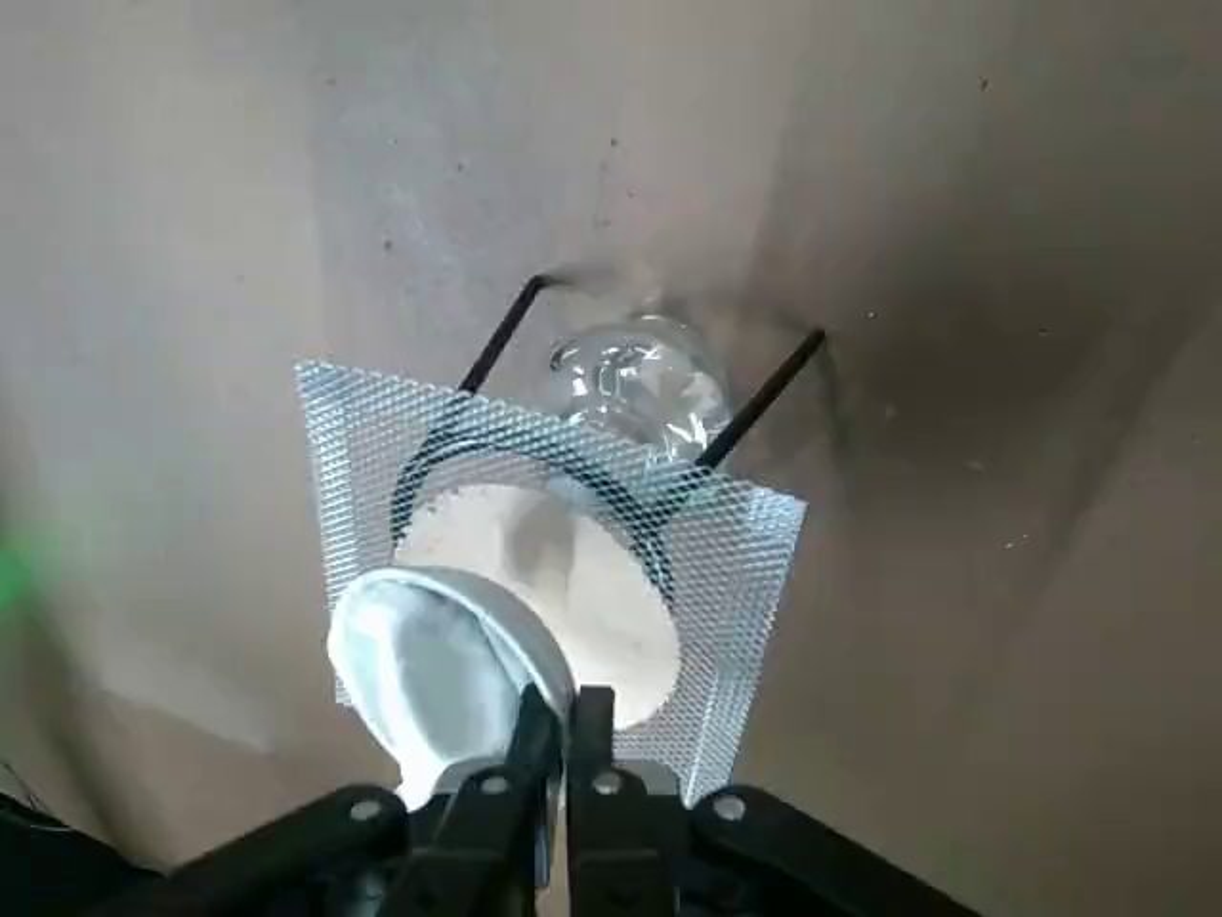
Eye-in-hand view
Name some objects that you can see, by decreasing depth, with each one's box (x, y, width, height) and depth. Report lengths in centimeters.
1. clear glass flask: [540, 313, 193, 147]; 27.6 cm
2. black metal tripod stand: [390, 273, 437, 329]; 17.5 cm
3. metal wire mesh: [298, 363, 508, 441]; 16.2 cm

